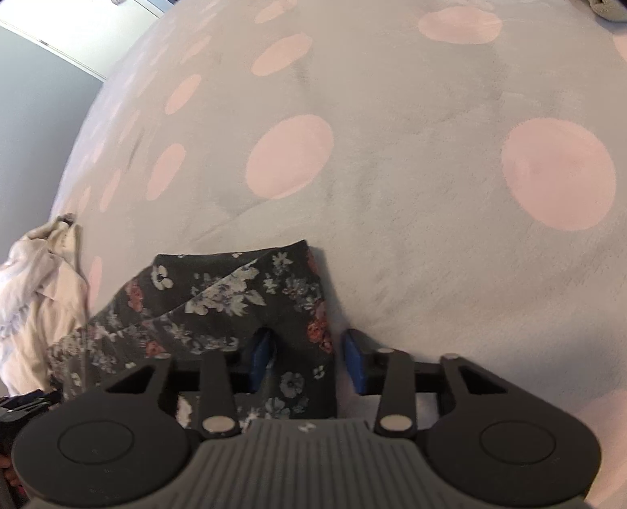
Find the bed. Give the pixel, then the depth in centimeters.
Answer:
(415,163), 16.4 centimeters

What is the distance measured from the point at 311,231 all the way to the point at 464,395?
0.452ft

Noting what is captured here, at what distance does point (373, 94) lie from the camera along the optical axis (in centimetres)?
19.1

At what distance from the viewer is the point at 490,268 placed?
130mm

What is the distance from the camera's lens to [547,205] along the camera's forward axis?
0.12 metres

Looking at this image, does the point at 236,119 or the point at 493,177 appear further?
the point at 236,119

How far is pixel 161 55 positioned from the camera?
0.52 meters

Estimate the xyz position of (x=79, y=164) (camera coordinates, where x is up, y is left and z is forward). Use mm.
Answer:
(258, 644, 627)

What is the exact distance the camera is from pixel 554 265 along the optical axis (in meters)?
0.11

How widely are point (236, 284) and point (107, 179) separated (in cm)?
41.7

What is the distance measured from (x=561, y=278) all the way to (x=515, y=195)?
0.05 m

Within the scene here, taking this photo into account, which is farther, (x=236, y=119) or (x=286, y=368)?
(x=236, y=119)

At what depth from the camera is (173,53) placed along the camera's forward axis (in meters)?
0.46

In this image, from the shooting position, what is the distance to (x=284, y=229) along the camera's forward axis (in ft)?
0.65

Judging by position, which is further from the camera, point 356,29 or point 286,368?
point 356,29

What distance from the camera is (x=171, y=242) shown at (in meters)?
0.26

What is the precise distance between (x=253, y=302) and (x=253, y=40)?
0.33 meters

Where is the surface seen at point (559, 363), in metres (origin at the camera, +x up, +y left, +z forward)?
(-0.048, -0.114, 0.099)
